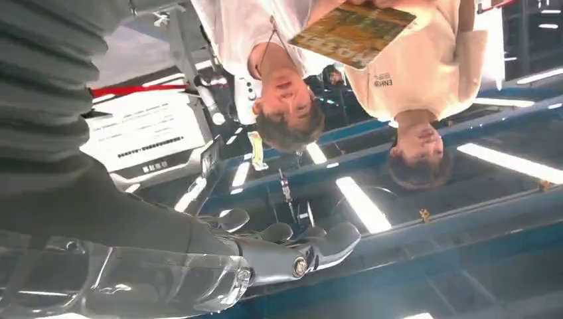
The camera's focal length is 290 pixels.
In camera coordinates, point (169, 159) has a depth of 6721mm.
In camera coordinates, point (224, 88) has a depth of 2183mm.
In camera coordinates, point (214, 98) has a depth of 2058mm.
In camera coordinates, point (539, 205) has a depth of 2190mm.
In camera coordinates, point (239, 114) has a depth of 2078mm.
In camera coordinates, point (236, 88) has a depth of 1986mm.
